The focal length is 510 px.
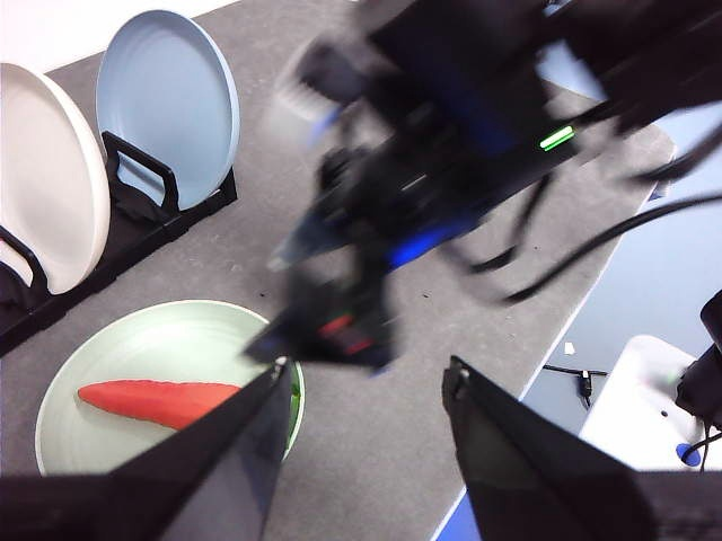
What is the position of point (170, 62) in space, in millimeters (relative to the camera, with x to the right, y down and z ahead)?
(-203, -214, 528)

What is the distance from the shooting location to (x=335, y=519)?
0.38 meters

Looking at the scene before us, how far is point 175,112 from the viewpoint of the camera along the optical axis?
1.764 feet

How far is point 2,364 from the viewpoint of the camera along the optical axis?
45.2cm

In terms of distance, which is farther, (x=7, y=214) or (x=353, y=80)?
(x=7, y=214)

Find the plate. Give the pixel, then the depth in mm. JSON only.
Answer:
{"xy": [169, 339], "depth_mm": 455}

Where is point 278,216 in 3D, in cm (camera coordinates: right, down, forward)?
(-10.3, -6.1, 57.4)

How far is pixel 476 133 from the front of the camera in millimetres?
208

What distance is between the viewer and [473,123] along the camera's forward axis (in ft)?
0.67

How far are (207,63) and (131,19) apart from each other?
0.303 feet

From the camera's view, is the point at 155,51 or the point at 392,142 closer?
the point at 392,142

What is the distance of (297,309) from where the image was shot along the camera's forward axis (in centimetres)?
24.4

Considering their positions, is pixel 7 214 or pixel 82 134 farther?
pixel 7 214

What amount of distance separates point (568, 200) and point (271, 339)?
0.49 meters

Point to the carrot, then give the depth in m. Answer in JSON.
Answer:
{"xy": [158, 399], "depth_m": 0.395}

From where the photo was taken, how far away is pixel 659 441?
42.7 cm

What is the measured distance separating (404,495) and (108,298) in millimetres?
324

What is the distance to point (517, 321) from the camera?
50.5 centimetres

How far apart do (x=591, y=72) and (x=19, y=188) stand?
50.0cm
